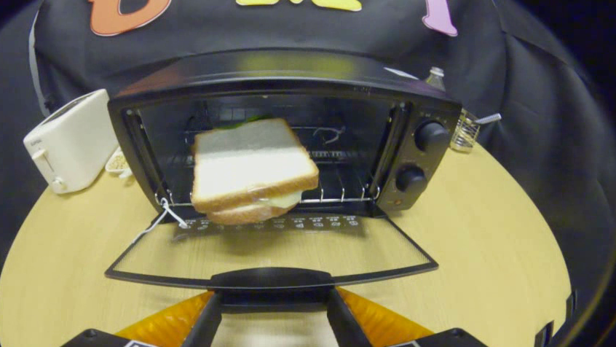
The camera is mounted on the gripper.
Give me the range from the camera to the oven at <349, 145>. Answer in cm. Just the number.
=> 35
Give me the range from the camera to the sandwich at <250, 170>. Answer in cm. Just the number.
=> 20
Give me the range from the camera to the lowered door at <271, 256>. Answer in cm. Just the number.
=> 24
Give me the range from the camera to the spot at <146, 70>. Answer in cm. Just the number.
=> 49
Give me the range from the camera to the spot at <409, 82>. Answer in cm. Just the number.
=> 22
